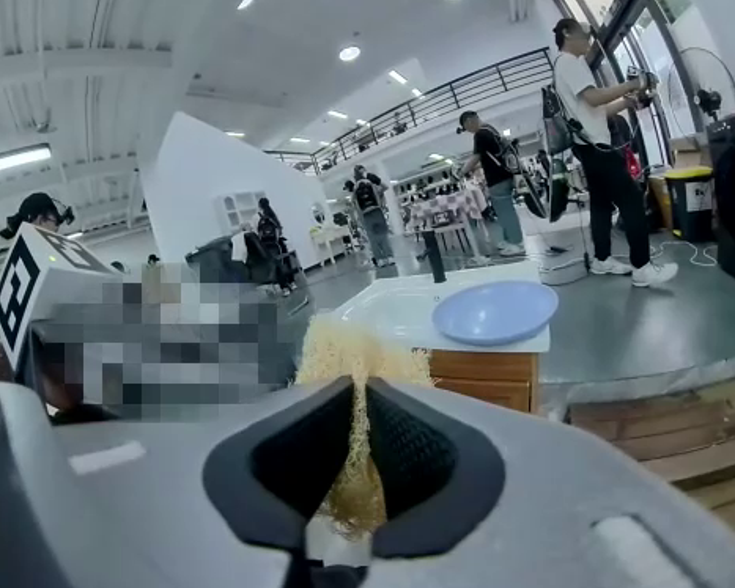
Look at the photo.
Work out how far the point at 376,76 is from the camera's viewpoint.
435 cm.
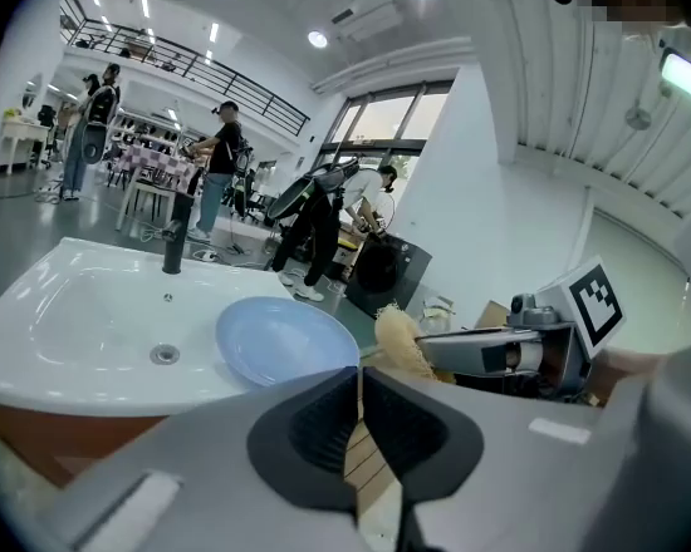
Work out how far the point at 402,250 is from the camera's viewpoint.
172 cm.
